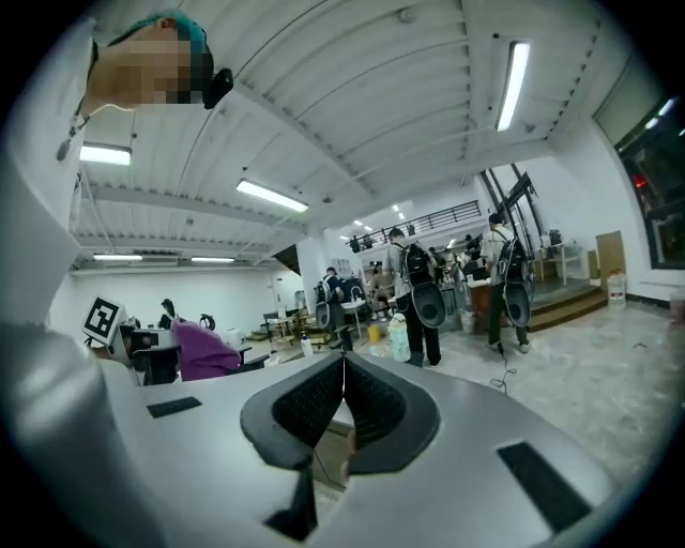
Say which is more distant from the camera: the spot at pixel (322,170) or the spot at pixel (377,147).
Answer: The spot at pixel (322,170).
Estimate how far the spot at pixel (455,165) lies from the spot at pixel (452,170) in the physical scene. No need to be exact.
Answer: 13 centimetres.
depth from camera for the spot at pixel (473,378)
No need to be exact.
Answer: 115 centimetres.
Say whether the spot at pixel (196,254) sits closer to the lens than the spot at pixel (452,170) does. Return a boolean.
Answer: False
